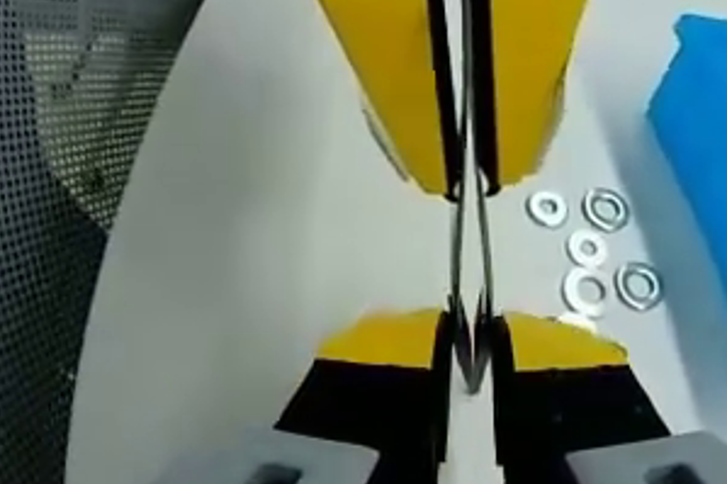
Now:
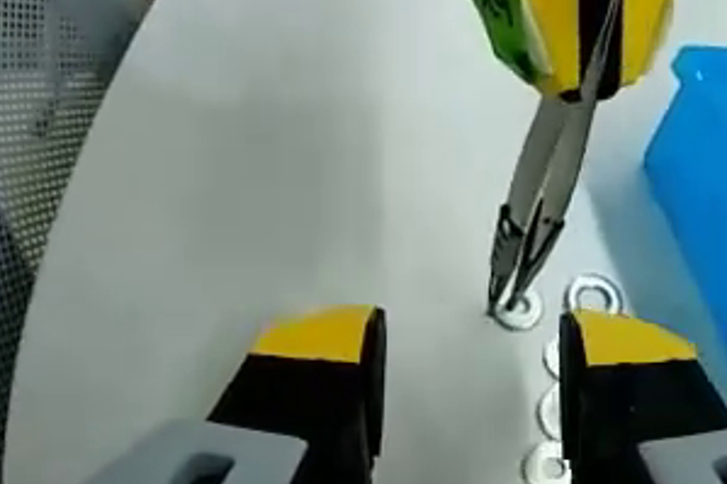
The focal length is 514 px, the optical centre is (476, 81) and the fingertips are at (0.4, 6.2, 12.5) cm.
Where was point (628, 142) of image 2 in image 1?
[635, 89]
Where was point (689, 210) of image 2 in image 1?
[687, 156]
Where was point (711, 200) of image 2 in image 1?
[706, 151]
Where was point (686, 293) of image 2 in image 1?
[687, 223]
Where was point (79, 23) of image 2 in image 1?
out of view
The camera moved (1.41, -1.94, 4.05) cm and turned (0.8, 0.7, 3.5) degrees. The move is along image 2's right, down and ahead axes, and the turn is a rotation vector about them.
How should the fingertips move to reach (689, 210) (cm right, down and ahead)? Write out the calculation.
In image 1: (687, 156)
Lens distortion: too large to triangulate
Depth by eye ≈ 16.7 cm
Right of the camera ≈ 7.5 cm
Down from the camera ≈ 4.6 cm
Offset = (right, down, depth) − fingertips = (7.5, 4.6, 16.7) − (0.4, 6.2, 12.5) = (7.1, -1.6, 4.2) cm
Is that point where the fingertips would close? no
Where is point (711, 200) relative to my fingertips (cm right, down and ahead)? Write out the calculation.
In image 1: (706, 151)
Lens distortion: too large to triangulate
Depth by eye ≈ 15.6 cm
Right of the camera ≈ 7.8 cm
Down from the camera ≈ 4.0 cm
Offset = (right, down, depth) − fingertips = (7.8, 4.0, 15.6) − (0.4, 6.2, 12.5) = (7.4, -2.2, 3.1) cm
Is that point where the fingertips would close? no
